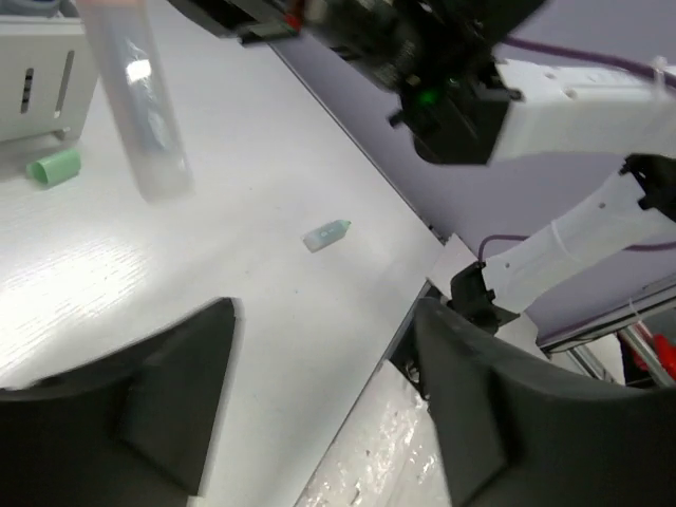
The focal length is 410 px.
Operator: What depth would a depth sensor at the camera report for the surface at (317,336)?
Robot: That's 49.2 centimeters.
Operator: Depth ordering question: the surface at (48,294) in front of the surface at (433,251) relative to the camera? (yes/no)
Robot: yes
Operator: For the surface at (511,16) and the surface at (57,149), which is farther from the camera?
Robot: The surface at (57,149) lies farther out.
